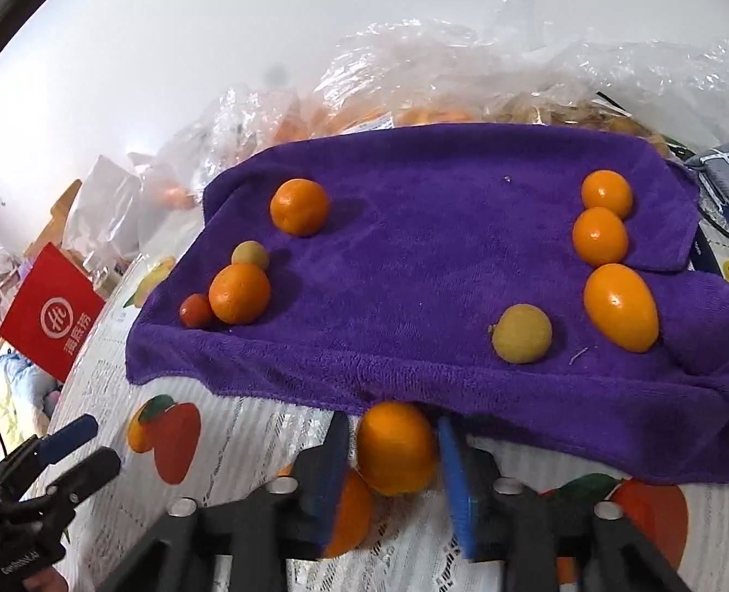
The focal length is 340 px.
I'd like the distance from the camera to pixel column 518, row 271.
A. 0.035 m
B. 0.016 m
C. 0.163 m
D. 0.076 m
-> C
which is nearer, pixel column 475, row 205 or pixel column 603, row 237
A. pixel column 603, row 237
B. pixel column 475, row 205
-> A
Tell me how far into the scene pixel column 636, row 338 sits, measured from the camera.
A. 0.238 m
B. 0.105 m
C. 0.158 m
D. 0.070 m
-> B
In this picture, how far from the camera is pixel column 259, row 154?
A. 0.131 m
B. 0.287 m
-> B
